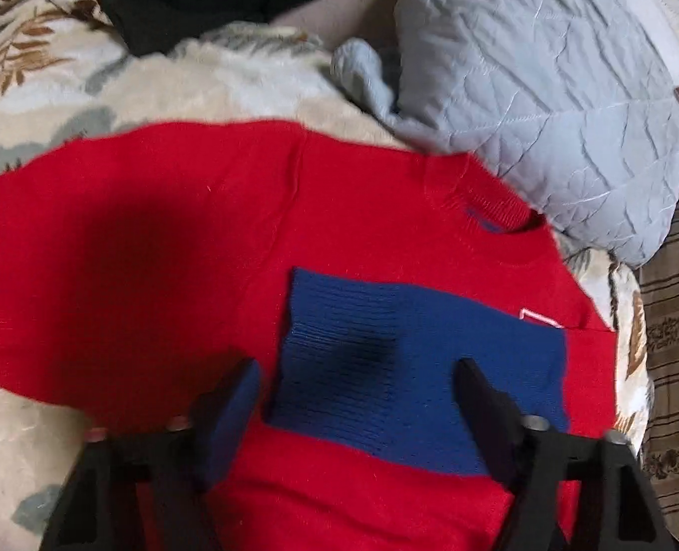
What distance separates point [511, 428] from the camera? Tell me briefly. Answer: The distance between the lens and point [511, 428] is 7 centimeters.
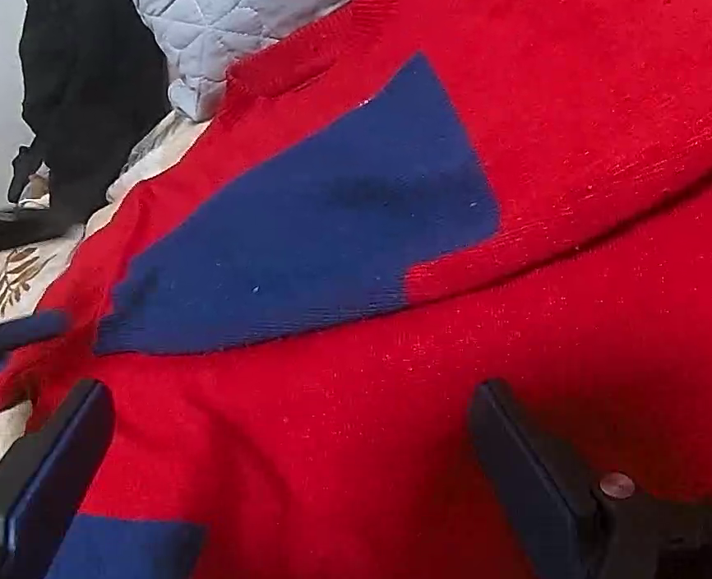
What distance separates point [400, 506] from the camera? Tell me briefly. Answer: The distance between the lens and point [400, 506] is 12 centimeters.
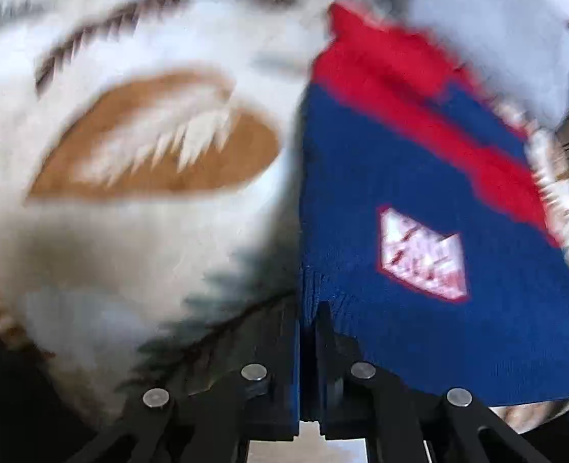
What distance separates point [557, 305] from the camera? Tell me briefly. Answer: The distance between the lens and point [557, 305] is 23 centimeters.
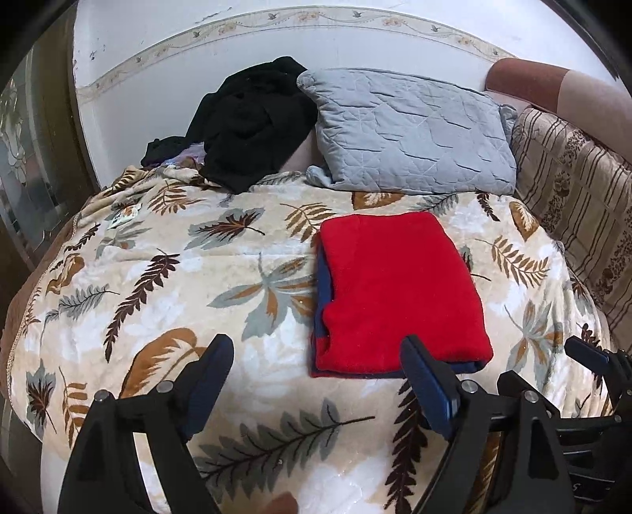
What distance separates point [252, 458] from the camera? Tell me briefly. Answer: The distance between the lens and point [252, 458] is 16 centimeters.
